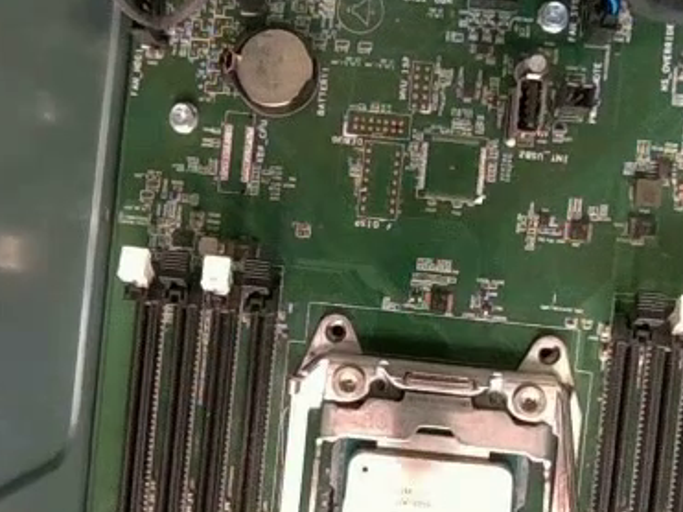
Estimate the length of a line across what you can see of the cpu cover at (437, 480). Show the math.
Actual size ~ 7.7 cm
Opposite edges: (280, 480), (575, 480)
Apparent size = 575 - 280 = 295 px
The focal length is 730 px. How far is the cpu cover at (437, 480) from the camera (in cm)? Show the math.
Distance from the camera = focal length * actual size / apparent size = 730 * 7.7 / 295 = 19.1 cm
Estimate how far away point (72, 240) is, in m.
0.178
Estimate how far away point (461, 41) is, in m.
0.191
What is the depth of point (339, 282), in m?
0.192
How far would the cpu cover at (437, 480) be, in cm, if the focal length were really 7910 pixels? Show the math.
Distance from the camera = focal length * actual size / apparent size = 7910 * 7.7 / 295 = 206.5 cm
